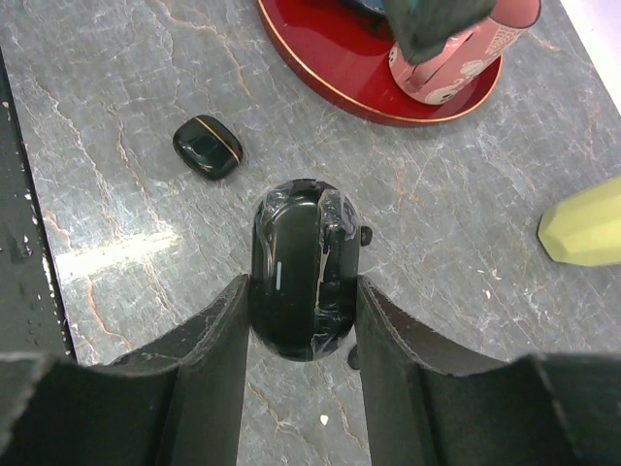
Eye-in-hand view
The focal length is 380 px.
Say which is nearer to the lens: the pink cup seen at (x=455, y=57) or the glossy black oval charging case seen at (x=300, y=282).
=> the glossy black oval charging case
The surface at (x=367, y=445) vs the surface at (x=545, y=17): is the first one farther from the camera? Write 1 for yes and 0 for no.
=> 0
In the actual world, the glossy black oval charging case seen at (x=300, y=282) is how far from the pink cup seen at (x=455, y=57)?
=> 30.2 cm
